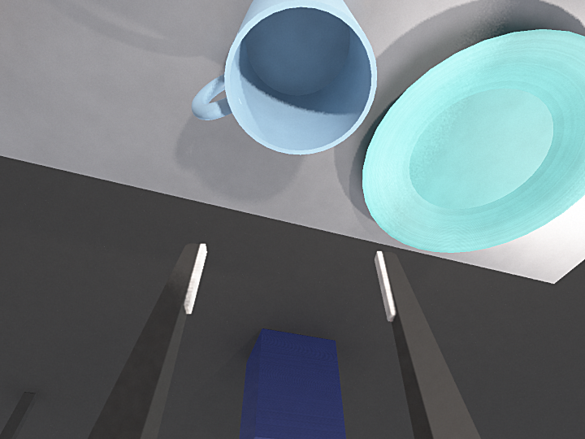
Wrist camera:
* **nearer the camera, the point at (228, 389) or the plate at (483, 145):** The plate at (483, 145).
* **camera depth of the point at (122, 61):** 28 cm.
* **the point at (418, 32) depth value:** 26 cm.
